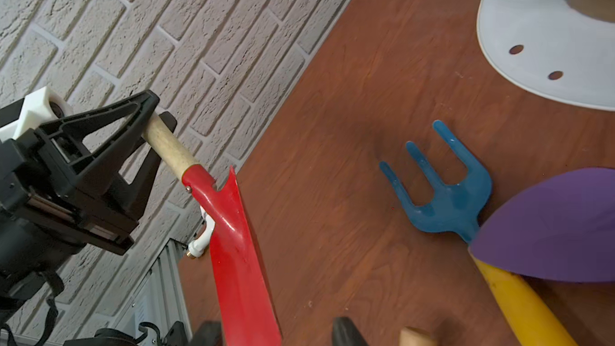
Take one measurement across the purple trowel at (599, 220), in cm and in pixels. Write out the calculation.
Physical span ≈ 6.7 cm
Edge pixels: (594, 168), (606, 281)
Span in the image = √((606 - 594)² + (281 - 168)²) = 114 px
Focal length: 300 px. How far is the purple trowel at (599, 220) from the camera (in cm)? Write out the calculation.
Distance from the camera = focal length · physical span / span in the image = 300 · 6.7 / 114 = 17.6 cm
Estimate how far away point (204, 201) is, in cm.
19.0
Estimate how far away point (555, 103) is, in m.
0.233
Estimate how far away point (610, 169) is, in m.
0.190
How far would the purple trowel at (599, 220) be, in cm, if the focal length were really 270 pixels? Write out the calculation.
Distance from the camera = focal length · physical span / span in the image = 270 · 6.7 / 114 = 15.9 cm
